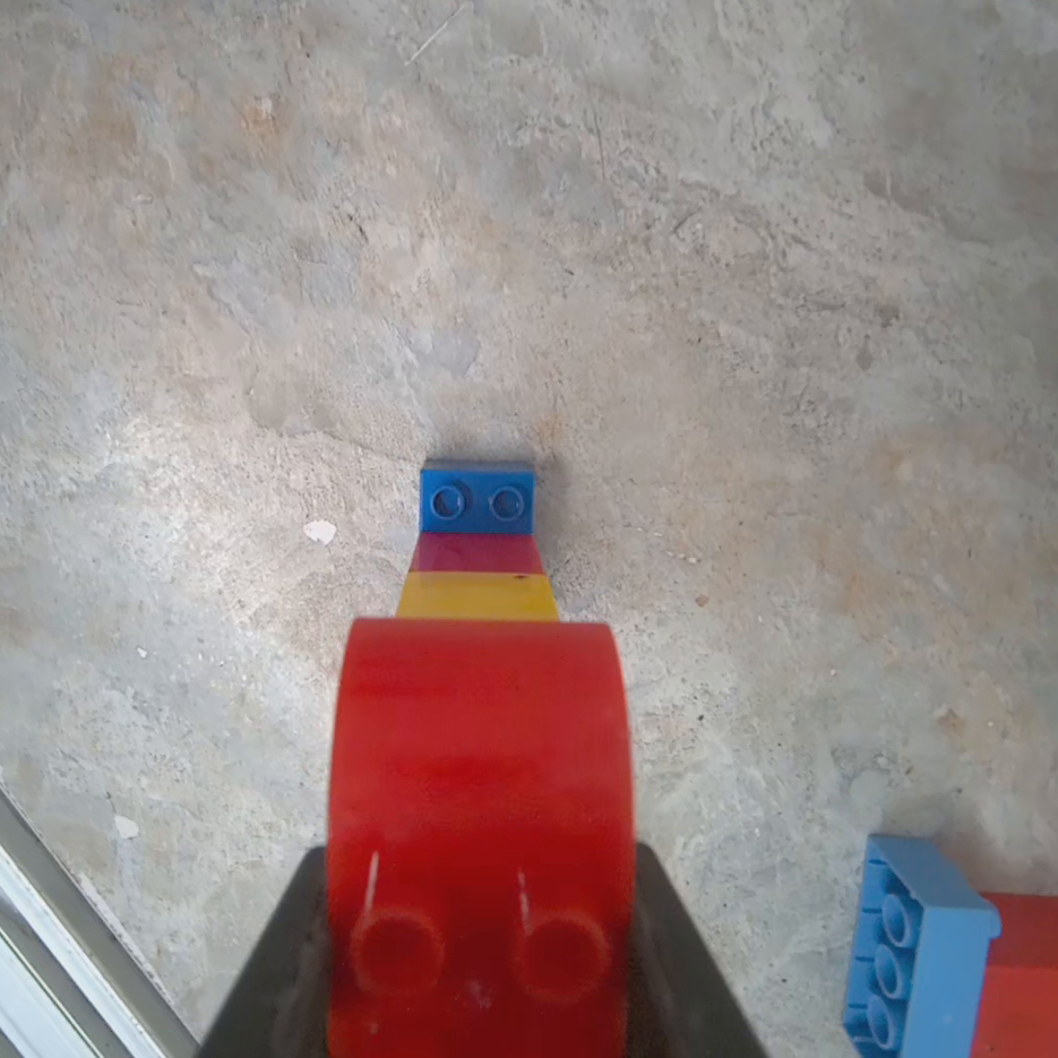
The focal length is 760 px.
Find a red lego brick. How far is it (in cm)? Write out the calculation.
Position in the image: (479, 841)
Endpoints: (327, 851), (633, 851)
Size in pixels = 633 - 327 = 306 px
True size ≈ 3.0 cm
Depth = focal length * true size / size in pixels = 760 * 3.0 / 306 = 7.5 cm
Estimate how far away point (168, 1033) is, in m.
0.254
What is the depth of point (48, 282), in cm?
22.2
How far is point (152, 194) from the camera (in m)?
0.218
